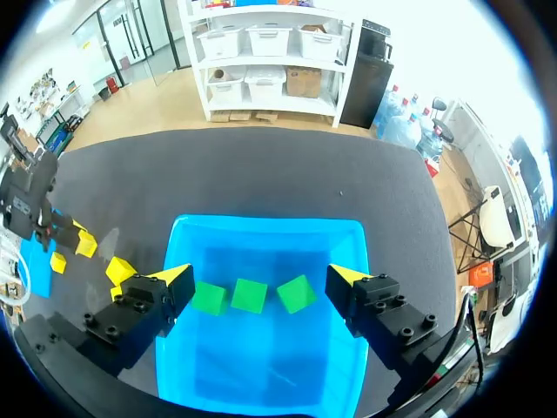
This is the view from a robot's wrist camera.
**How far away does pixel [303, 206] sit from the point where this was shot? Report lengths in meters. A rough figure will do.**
0.24 m.

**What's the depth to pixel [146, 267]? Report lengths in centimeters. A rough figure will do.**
20 cm.

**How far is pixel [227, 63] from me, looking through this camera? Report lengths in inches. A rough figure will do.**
38 in.

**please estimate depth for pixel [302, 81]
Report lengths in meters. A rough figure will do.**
1.18 m.

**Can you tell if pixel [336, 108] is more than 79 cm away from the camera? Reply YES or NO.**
YES.

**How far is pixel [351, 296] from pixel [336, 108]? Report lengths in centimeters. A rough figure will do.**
146 cm.

